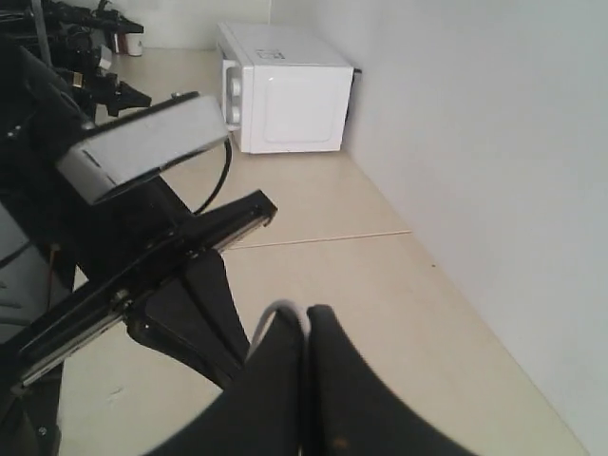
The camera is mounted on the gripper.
The z-distance from the camera to pixel column 468, row 51 is 811 millimeters.
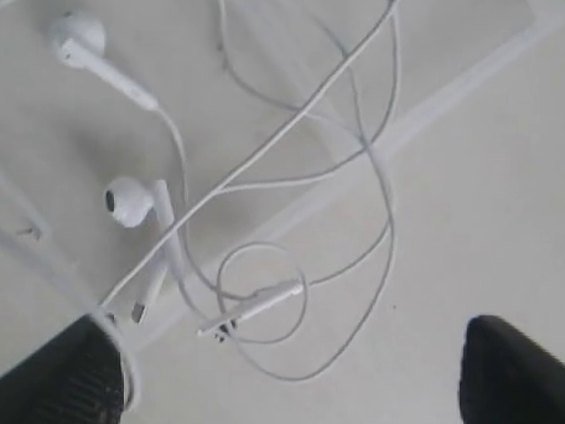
The z-distance from the camera to pixel column 405, row 308 is 225 millimeters.
